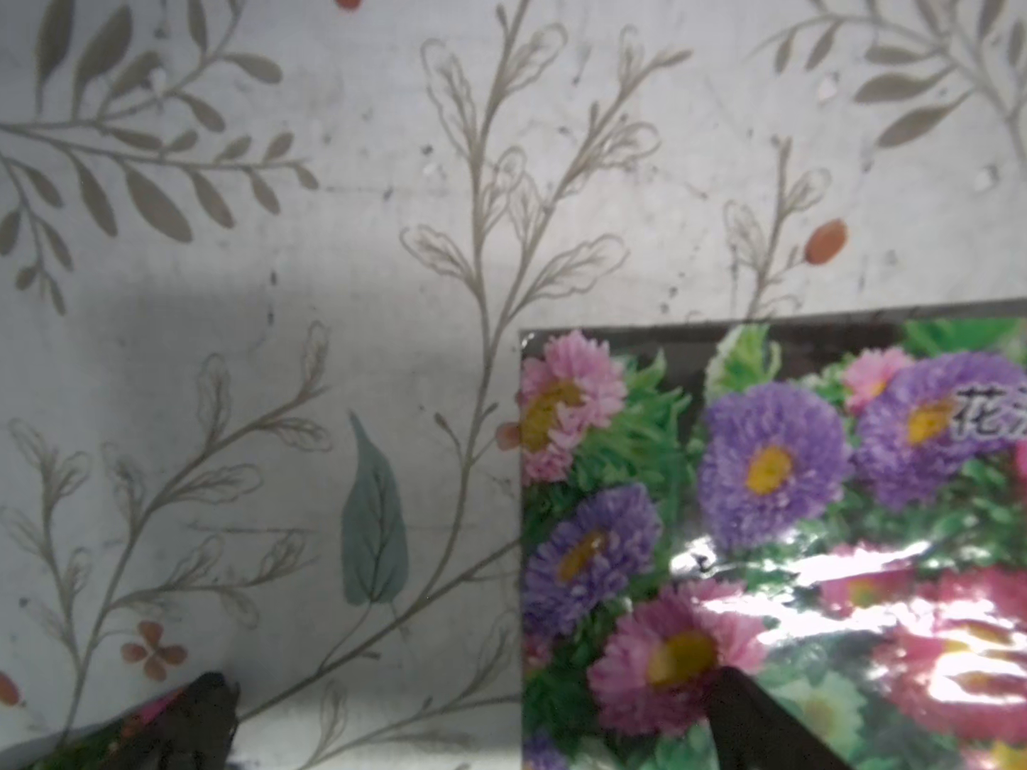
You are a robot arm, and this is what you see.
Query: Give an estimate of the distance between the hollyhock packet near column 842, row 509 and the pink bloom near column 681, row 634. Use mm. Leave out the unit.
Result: 37
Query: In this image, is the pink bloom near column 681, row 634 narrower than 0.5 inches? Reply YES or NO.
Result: NO.
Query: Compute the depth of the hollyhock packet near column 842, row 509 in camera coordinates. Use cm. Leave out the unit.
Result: 9.0
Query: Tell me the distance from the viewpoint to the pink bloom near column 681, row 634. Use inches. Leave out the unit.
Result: 3.7
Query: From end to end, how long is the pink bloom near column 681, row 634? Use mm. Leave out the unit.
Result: 35
